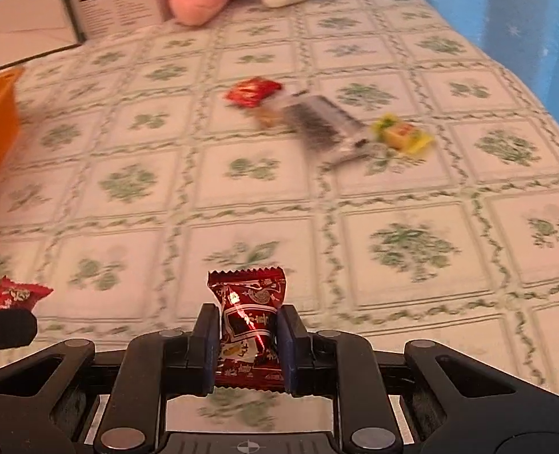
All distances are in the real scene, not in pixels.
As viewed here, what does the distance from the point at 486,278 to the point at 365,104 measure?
0.198 metres

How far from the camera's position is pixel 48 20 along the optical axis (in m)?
0.535

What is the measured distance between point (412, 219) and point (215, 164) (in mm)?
155

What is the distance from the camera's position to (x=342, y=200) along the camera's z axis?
289 mm

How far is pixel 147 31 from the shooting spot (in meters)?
0.565

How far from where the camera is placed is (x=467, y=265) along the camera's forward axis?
24.0 centimetres

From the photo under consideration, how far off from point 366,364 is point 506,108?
347 millimetres

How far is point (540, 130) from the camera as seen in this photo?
315 mm

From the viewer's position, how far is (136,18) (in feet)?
1.879

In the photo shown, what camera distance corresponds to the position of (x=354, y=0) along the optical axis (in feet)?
1.788

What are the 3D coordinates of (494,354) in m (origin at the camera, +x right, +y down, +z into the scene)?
(0.115, 0.068, 0.200)

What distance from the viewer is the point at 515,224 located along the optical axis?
0.834 feet

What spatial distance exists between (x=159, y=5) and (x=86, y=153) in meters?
0.332

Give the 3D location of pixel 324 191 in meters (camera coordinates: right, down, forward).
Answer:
(0.031, -0.024, 0.297)

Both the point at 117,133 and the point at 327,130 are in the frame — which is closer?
the point at 327,130

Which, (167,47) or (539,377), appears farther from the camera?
(167,47)

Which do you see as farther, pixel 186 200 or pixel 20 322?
pixel 186 200
